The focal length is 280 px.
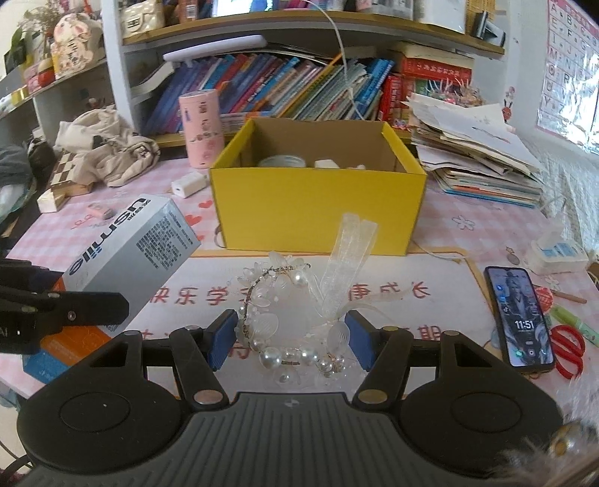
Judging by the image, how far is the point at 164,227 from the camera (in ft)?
0.506

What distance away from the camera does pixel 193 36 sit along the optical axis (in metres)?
0.525

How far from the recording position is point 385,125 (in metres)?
0.424

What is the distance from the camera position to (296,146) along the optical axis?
0.470 metres

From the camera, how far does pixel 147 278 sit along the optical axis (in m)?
0.150

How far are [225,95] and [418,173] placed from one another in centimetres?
52.8

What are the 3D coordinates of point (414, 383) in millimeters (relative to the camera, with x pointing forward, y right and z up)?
(212, 112, -120)

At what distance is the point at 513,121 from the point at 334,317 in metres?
0.753

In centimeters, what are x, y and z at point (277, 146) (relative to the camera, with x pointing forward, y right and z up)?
(47.2, -2.1, 18.2)

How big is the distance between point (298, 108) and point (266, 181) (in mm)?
428

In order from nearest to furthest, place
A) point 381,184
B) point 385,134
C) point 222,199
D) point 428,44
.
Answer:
point 381,184, point 222,199, point 385,134, point 428,44

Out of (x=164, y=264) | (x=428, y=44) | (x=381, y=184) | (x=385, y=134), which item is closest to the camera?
(x=164, y=264)

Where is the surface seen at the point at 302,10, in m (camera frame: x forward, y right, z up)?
(0.416, 0.027, 0.487)

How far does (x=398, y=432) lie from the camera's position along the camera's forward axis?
43 mm

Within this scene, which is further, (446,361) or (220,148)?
(220,148)

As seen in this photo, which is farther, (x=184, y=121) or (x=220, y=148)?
(x=220, y=148)

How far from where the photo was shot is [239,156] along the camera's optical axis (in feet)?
1.254

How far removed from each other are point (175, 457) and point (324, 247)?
319mm

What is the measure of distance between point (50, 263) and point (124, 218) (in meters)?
0.360

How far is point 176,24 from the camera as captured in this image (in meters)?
0.450

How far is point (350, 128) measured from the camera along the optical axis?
0.440 meters

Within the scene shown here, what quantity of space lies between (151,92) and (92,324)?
2.346 feet

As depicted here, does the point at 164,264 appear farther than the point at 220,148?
No
